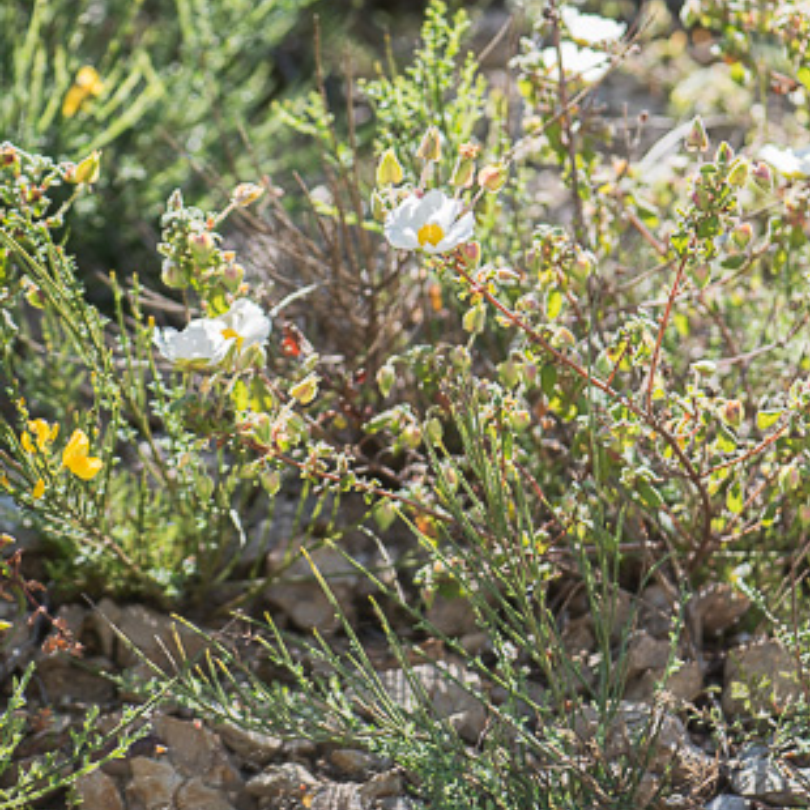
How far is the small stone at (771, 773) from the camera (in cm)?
198.5
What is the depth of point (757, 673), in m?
2.088
